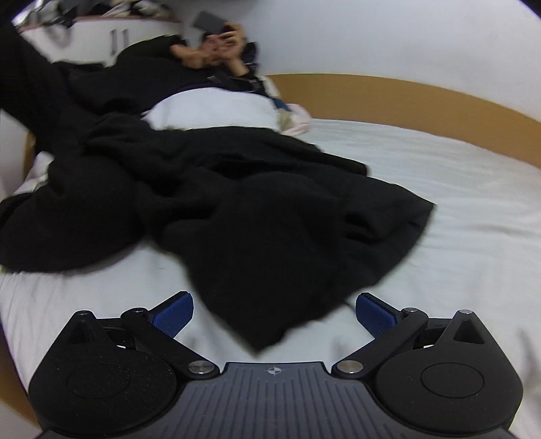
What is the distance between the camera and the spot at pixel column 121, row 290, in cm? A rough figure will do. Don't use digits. twenty-five centimetres
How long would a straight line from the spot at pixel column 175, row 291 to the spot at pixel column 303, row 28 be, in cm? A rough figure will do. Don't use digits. one hundred eighteen centimetres
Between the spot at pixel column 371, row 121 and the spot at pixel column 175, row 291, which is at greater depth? the spot at pixel column 371, row 121
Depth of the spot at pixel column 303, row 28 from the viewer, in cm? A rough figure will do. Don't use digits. eighty-six centimetres
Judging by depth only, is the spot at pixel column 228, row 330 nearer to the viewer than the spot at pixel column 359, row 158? yes
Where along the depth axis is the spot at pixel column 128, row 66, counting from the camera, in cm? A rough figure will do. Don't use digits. fifty-one centimetres
